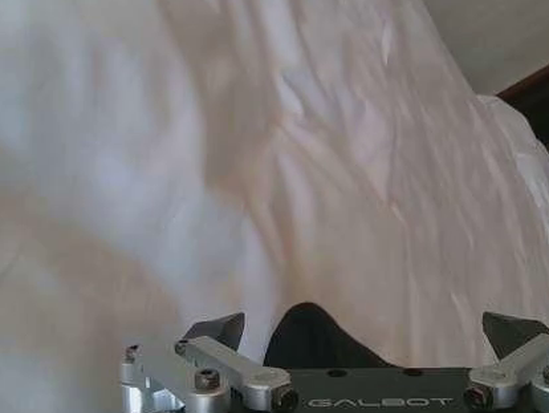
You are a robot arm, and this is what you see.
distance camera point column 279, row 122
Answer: 13.8 inches.
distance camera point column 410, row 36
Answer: 36.1 inches.
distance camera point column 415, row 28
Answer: 39.7 inches.
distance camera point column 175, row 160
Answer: 9.3 inches.
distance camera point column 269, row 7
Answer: 16.7 inches.
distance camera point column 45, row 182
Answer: 7.4 inches.
